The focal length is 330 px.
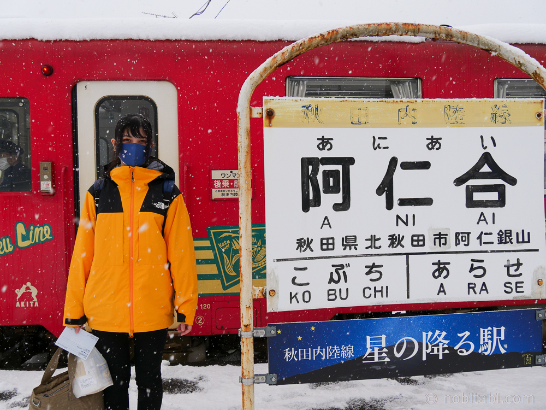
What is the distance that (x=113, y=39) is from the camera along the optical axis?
263 centimetres

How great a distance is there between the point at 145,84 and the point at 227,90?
0.66 m

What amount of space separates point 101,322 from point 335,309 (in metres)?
1.82

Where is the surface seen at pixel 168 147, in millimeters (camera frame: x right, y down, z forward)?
(-854, -466, 2699)

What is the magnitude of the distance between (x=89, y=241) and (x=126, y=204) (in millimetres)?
294

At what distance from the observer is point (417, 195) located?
1.59 m

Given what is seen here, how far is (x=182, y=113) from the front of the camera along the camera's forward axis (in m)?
2.70

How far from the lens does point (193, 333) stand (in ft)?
8.89

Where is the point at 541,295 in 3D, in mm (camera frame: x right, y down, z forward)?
(1324, 445, 1628)

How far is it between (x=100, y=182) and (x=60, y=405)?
4.01ft

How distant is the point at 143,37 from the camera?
2.65 metres

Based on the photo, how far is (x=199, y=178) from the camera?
2713mm

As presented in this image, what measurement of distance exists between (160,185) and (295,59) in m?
1.61

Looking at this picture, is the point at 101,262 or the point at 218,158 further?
the point at 218,158

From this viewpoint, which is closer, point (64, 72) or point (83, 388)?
point (83, 388)

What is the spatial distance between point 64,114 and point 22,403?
2273 millimetres

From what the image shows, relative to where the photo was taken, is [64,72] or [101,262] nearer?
[101,262]

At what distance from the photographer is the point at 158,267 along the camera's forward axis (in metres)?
1.81

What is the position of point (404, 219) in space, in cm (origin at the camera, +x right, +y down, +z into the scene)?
(63, 7, 159)

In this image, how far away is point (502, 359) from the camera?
1.63 m

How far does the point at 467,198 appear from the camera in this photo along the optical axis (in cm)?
160
